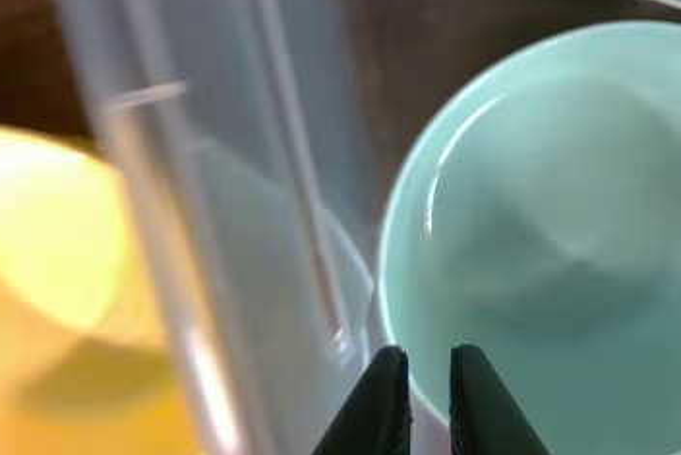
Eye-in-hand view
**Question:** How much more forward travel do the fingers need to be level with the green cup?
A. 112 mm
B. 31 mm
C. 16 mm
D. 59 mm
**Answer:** A

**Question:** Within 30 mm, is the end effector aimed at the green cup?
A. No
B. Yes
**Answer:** A

